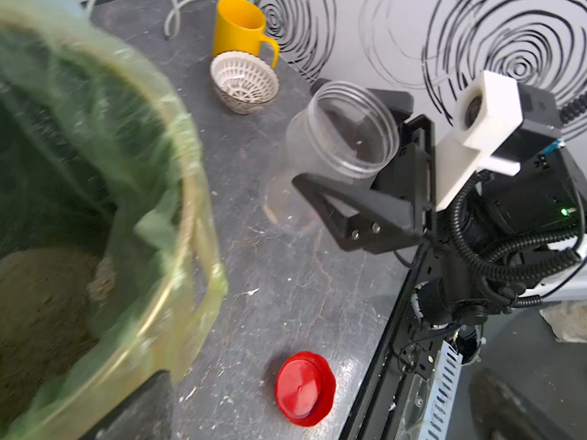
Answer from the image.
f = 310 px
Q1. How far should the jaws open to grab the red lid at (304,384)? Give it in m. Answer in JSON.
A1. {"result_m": 0.071}

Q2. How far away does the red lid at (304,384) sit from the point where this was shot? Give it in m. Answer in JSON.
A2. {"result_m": 0.386}

